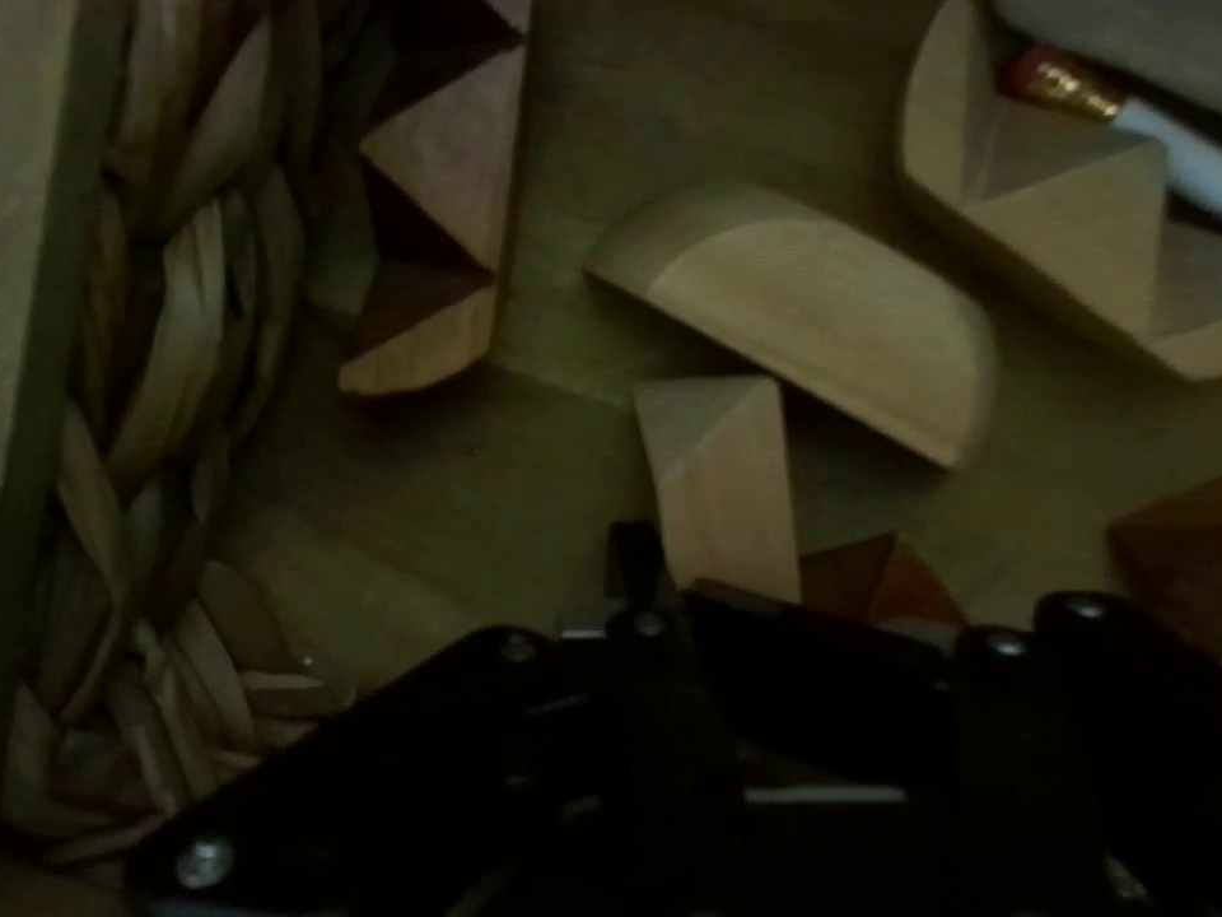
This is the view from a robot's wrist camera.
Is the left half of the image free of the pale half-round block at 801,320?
Yes.
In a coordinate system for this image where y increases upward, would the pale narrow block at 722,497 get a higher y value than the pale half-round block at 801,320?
No.
